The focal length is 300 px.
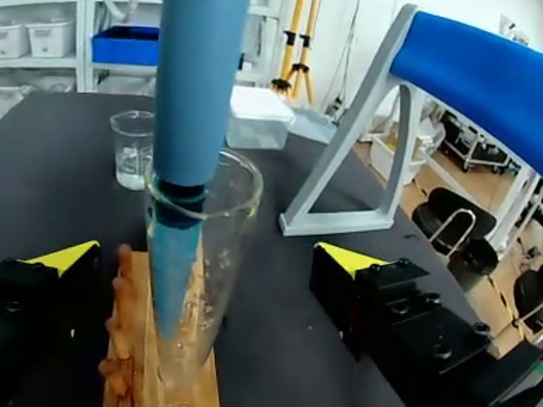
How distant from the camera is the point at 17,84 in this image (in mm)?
1311

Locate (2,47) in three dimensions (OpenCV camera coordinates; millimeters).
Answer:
(-1665, -912, 1073)

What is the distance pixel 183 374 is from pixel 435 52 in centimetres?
26.9

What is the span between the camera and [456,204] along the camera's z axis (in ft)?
3.05

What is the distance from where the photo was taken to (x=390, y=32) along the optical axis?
0.23 m

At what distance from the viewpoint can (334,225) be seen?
1.187ft

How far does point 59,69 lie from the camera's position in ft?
4.83

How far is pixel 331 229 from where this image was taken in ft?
1.19

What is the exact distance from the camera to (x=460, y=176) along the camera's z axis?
2562mm

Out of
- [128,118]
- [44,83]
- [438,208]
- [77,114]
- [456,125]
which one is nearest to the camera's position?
[128,118]

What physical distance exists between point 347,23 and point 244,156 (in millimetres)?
2297

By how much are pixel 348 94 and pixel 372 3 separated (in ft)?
2.91

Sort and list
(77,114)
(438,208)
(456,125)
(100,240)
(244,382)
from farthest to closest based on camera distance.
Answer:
(456,125), (438,208), (77,114), (100,240), (244,382)

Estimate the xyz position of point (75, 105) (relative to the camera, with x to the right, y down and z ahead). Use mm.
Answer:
(-385, -182, 467)

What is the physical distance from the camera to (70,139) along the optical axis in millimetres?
380

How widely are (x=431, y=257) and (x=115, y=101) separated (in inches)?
24.83

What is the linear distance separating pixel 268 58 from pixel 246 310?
2085 millimetres

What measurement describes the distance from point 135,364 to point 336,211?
0.31m

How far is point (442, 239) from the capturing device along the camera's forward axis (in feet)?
3.34

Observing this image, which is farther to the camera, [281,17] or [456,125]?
[456,125]

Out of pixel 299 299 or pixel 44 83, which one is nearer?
pixel 299 299

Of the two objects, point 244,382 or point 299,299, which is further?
point 299,299

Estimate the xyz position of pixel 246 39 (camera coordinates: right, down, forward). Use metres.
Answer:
(-0.154, -1.213, 1.972)
